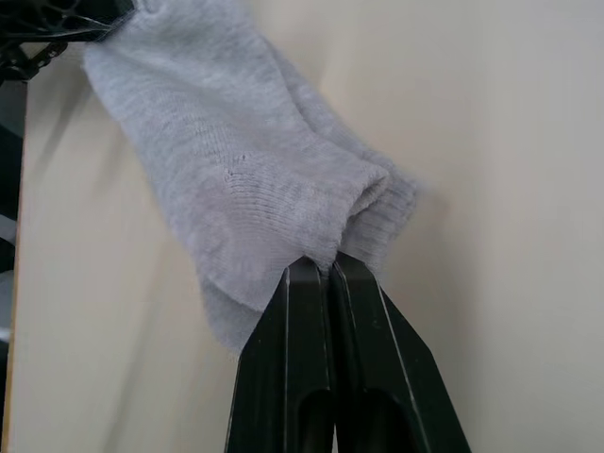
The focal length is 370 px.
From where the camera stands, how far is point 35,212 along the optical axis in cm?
21.5

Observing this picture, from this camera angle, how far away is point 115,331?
0.163m

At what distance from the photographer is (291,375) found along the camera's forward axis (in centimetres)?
5.8

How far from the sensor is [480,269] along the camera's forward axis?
0.376 ft

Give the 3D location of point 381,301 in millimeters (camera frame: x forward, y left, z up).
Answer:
(71, -15, -15)

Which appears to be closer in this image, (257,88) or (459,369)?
(459,369)

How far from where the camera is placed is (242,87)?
0.499ft

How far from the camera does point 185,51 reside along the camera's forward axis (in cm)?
16.2

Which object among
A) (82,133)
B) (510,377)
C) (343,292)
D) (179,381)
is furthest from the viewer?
(82,133)

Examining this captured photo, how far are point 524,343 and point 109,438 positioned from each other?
0.155 m

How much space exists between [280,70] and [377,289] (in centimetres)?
11.2

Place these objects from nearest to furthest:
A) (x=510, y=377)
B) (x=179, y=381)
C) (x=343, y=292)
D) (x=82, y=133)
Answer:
(x=343, y=292), (x=510, y=377), (x=179, y=381), (x=82, y=133)

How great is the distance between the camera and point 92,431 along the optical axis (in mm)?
150

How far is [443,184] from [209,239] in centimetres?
8.0

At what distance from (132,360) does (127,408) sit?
1.8 cm

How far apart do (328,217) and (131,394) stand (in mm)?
118

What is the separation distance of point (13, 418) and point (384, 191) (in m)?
0.190

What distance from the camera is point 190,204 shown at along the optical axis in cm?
12.2

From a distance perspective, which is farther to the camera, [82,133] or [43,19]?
[82,133]

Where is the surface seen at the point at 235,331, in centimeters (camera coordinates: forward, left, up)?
(11.9, 2.2, -3.4)

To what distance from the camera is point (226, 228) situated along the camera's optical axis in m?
0.114

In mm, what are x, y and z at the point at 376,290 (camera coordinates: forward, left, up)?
(73, -14, -13)

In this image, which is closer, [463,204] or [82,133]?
[463,204]
